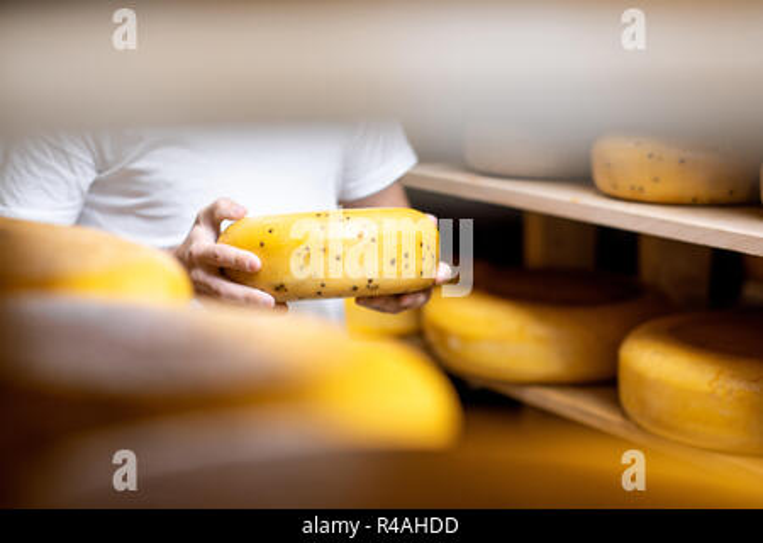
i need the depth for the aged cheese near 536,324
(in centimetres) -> 182.3
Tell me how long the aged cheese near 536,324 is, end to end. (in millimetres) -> 310
